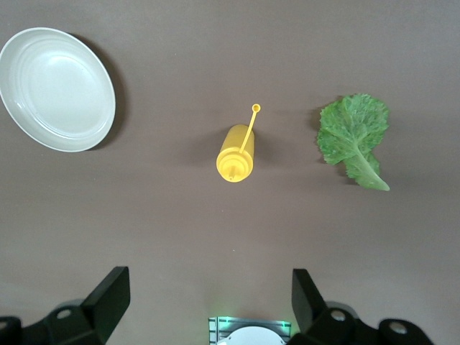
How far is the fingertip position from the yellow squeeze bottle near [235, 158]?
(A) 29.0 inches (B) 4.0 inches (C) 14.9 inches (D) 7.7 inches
D
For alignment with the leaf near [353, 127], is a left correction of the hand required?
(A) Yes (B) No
B
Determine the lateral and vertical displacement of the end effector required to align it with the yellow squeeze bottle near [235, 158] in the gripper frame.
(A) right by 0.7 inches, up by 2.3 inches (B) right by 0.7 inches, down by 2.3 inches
A
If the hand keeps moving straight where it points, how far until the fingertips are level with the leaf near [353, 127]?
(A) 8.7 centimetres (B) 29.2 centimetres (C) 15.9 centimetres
B
